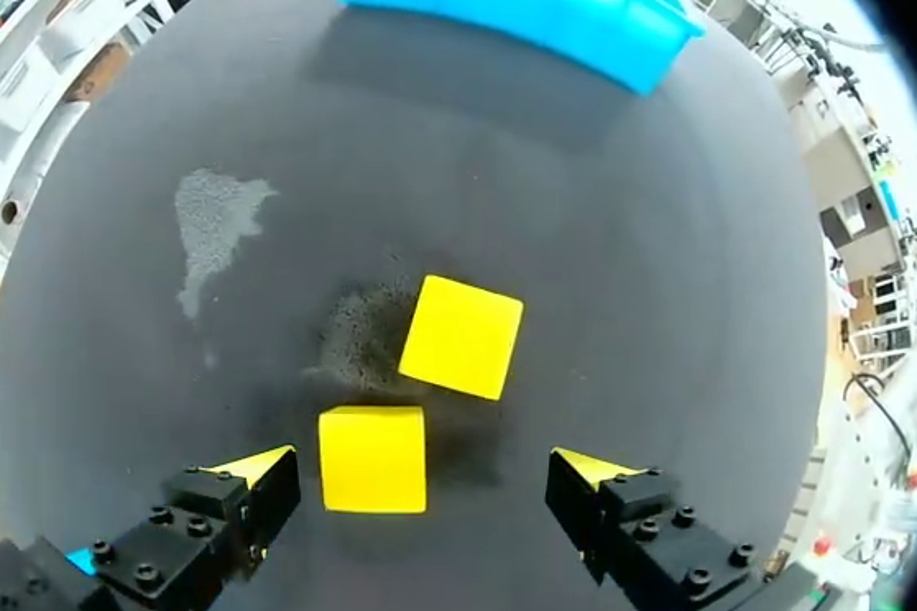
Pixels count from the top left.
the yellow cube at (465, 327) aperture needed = 3.0 centimetres.
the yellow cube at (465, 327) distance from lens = 9.7 centimetres.
